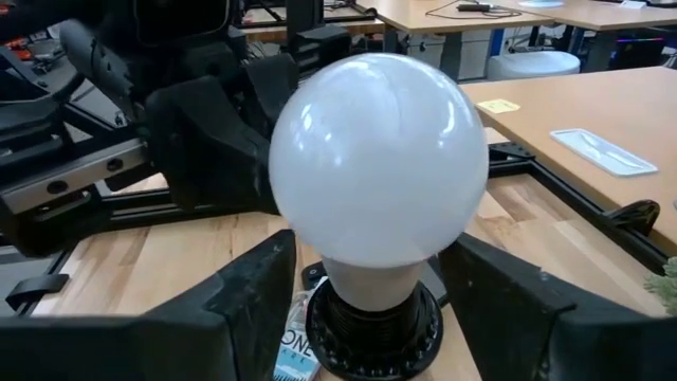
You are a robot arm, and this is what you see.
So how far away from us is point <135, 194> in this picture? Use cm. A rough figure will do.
53 cm
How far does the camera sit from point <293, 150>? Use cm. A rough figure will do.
8 cm
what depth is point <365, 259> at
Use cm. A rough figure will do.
8 cm
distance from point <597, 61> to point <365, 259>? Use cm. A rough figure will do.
263 cm
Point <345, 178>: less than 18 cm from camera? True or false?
true
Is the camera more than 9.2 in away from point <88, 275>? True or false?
true
